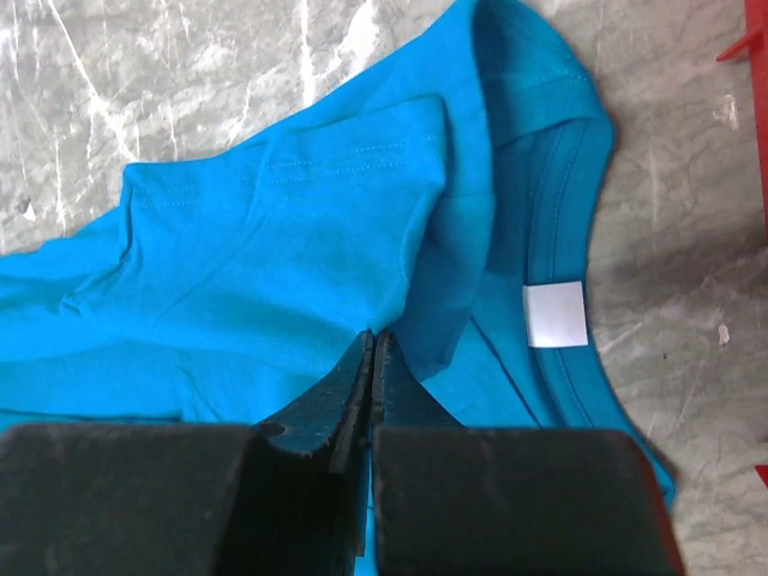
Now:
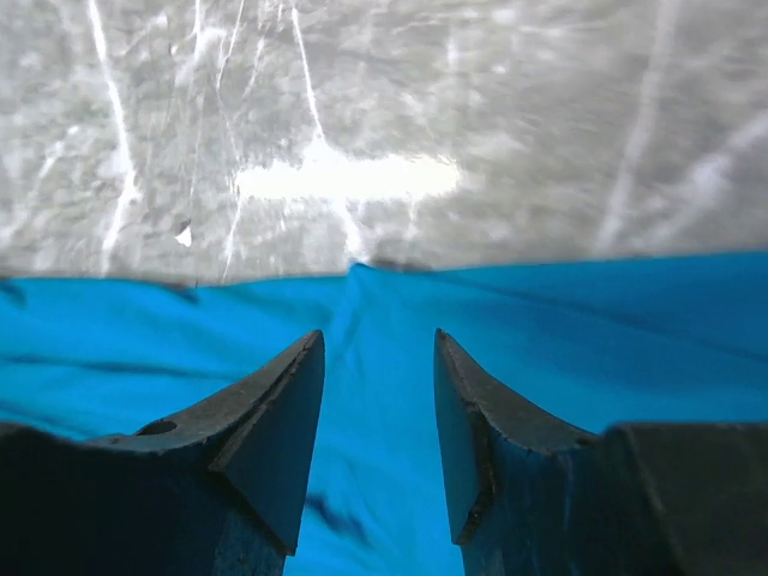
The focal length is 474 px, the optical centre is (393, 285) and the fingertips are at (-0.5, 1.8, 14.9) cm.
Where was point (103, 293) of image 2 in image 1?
out of view
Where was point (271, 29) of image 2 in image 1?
[38, 17]
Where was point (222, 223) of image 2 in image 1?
[51, 192]
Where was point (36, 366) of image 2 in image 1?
out of view
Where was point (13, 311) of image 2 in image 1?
out of view
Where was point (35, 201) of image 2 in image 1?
out of view
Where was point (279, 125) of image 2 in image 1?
[65, 95]
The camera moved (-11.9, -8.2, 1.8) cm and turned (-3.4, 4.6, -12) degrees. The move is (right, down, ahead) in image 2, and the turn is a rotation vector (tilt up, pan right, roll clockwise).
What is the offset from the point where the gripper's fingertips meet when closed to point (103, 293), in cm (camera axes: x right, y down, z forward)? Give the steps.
In image 1: out of view, so can't triangulate
Depth by eye: about 25.6 cm
Right of the camera: about -15.9 cm
Down from the camera: about 0.4 cm
From the fingertips = (right, down, depth) - fingertips = (-15.9, 0.4, 25.6) - (-0.5, 1.8, 14.9) = (-15.4, -1.4, 10.7) cm
Would closing now pinch that exact spot? no
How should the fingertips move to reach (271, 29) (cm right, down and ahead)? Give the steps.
In image 1: (38, 17)
Lens distortion: small
Corrected for the turn = (38, 17) rotated by (3.4, -4.6, 12) degrees = (33, -121)
Parallax in x = 33 - 271 = -238 px
Pixels from centre = 33 - 393 = -360 px
Depth = (focal length * move right - pixels from centre * move ahead) / parallax = (474 * (-11.9) - (-360) * 1.8) / (-238) = (-5640.6 - (-648)) / (-238) = -4992.6 / (-238) = 21.0 cm
Right of the camera: about -5.5 cm
Down from the camera: about -11.5 cm
From the fingertips = (right, down, depth) - fingertips = (-5.5, -11.5, 21.0) - (-0.5, 1.8, 14.9) = (-5.0, -13.3, 6.1) cm
Would closing now pinch that exact spot? no
